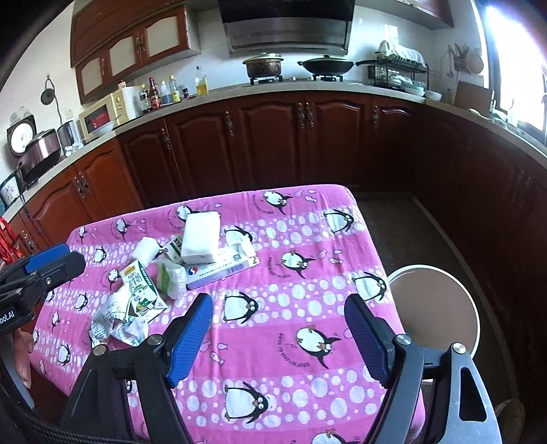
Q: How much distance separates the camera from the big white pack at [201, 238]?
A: 33.3 centimeters.
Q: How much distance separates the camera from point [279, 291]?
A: 30.6 centimeters.
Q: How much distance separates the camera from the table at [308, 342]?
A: 24.3 centimeters.
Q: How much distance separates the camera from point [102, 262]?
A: 39.6 centimeters.
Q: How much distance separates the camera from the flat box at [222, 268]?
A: 33.1 centimeters.
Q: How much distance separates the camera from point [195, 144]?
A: 109.4 centimeters.
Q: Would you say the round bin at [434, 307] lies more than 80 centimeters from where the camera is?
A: No.
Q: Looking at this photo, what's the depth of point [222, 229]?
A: 40.7 centimeters.
